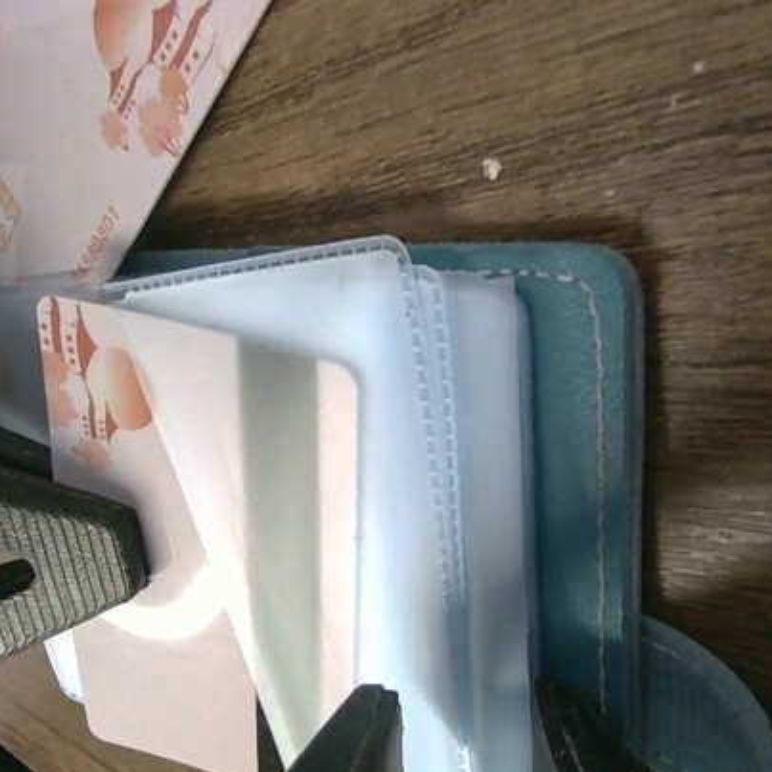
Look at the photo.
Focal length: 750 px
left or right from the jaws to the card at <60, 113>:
left
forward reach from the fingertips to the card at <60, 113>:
6.2cm
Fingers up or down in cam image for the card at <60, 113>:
up
